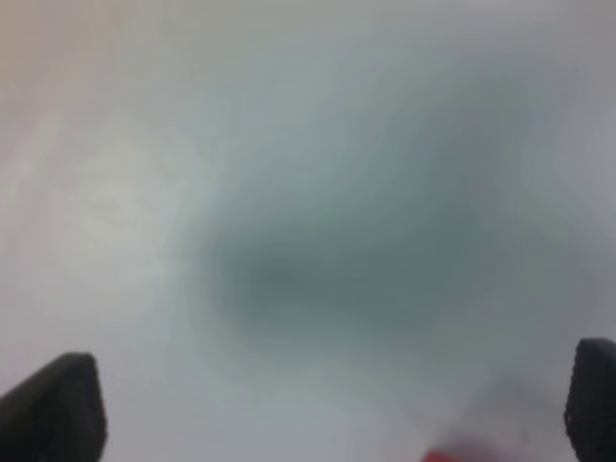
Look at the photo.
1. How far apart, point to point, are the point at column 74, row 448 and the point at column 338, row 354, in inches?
5.3
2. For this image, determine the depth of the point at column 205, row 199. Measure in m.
0.218
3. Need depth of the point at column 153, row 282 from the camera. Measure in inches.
8.7
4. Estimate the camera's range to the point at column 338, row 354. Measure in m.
0.229
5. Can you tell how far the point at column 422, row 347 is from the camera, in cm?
23.0
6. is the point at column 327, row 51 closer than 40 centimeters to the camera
Yep.
